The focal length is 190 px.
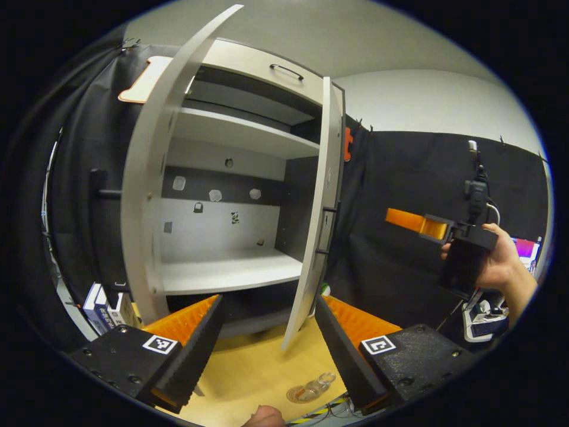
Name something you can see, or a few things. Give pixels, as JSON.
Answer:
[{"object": "wooden table", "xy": [260, 362]}]

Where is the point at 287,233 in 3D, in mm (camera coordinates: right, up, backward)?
(11, -90, -730)

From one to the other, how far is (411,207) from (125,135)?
163.6 cm

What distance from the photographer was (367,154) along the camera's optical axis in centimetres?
132.1

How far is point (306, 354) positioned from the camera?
483mm

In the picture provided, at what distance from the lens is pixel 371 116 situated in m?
1.971

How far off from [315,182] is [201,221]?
41.5 centimetres

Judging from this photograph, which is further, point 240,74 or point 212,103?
point 212,103

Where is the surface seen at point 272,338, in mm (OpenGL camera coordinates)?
(-35, -530, -562)

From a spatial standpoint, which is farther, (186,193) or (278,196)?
(278,196)

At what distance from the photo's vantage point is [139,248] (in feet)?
0.337

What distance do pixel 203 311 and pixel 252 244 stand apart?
2.078ft

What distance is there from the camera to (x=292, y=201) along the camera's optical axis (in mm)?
721

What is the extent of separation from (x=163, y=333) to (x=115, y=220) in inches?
25.99

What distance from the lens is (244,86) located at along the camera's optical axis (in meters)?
0.410

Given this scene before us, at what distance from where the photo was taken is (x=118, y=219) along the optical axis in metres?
0.477

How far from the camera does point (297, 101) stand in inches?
19.13

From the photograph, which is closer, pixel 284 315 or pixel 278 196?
pixel 284 315
